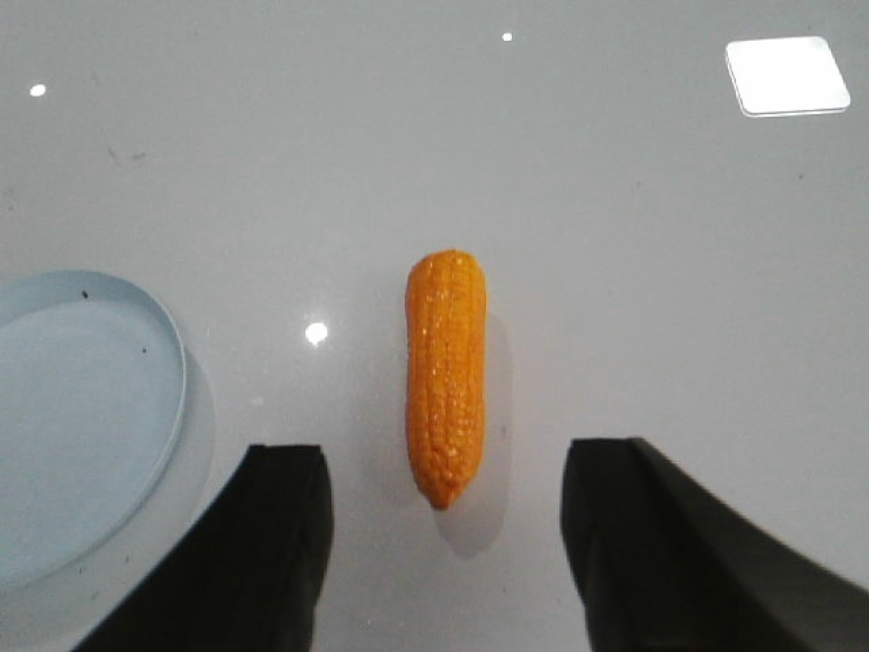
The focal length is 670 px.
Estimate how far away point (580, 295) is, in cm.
39.2
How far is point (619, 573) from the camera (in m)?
0.084
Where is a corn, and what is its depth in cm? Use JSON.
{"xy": [444, 299], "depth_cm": 34.5}
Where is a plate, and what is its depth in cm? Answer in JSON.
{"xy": [91, 352], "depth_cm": 40.0}
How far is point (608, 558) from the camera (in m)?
0.087
